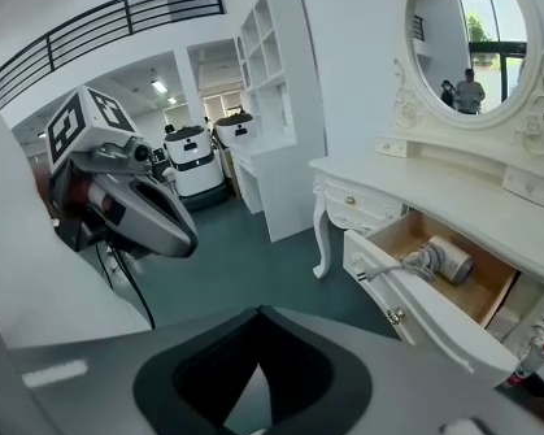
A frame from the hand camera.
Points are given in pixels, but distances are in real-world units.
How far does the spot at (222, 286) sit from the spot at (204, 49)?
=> around 3.87 metres
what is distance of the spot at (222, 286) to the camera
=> around 1.36 metres
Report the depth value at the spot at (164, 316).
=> around 1.17 metres
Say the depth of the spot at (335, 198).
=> around 0.79 metres
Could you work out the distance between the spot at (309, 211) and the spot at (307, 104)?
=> around 0.85 metres
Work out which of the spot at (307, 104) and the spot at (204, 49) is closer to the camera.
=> the spot at (307, 104)
